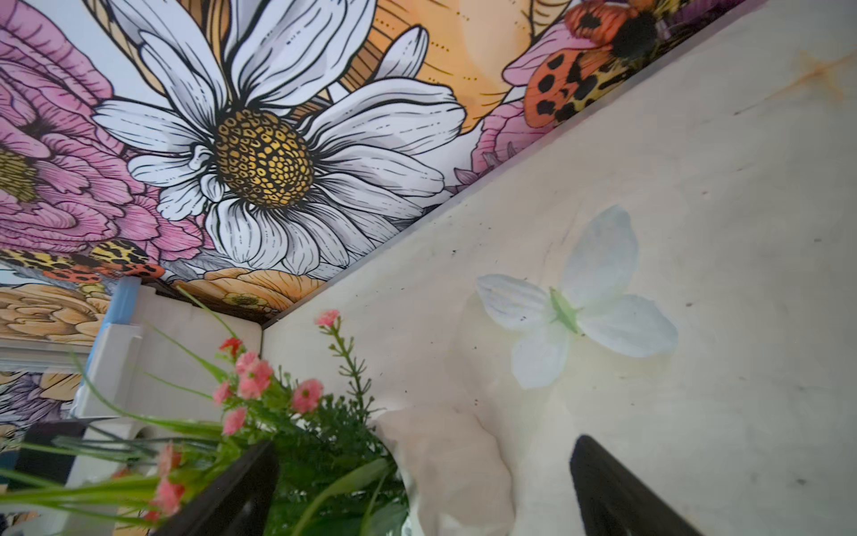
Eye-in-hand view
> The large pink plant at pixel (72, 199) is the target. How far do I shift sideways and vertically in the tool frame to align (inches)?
It's 11.8 inches left and 1.2 inches up.
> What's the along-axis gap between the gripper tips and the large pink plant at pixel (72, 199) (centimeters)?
Estimated 19.3 centimeters.
